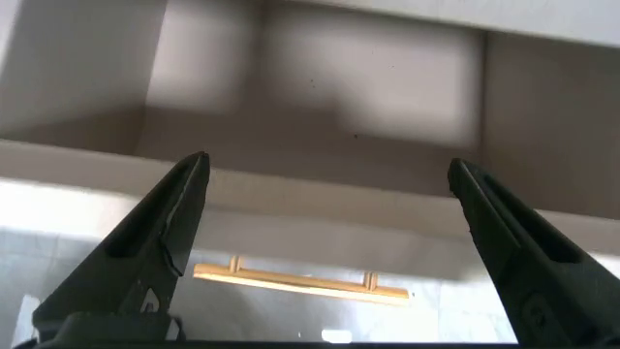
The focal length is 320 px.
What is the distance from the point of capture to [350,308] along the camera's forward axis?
611mm

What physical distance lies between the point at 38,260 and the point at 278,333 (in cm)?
47.5

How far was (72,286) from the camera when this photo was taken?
75 mm

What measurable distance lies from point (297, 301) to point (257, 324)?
87 mm

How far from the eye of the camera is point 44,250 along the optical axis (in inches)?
23.57

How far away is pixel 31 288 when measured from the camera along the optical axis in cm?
58.7

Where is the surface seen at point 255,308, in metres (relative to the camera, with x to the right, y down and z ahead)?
(-0.104, 0.259, 0.601)

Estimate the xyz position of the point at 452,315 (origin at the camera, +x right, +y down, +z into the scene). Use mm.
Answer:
(281, 282, 623)

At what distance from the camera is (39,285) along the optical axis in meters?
0.588

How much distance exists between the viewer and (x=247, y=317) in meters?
0.599

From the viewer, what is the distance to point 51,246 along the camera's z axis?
601mm

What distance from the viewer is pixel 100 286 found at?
7.2 centimetres

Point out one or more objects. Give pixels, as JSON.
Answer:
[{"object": "gold handle", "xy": [300, 281]}]
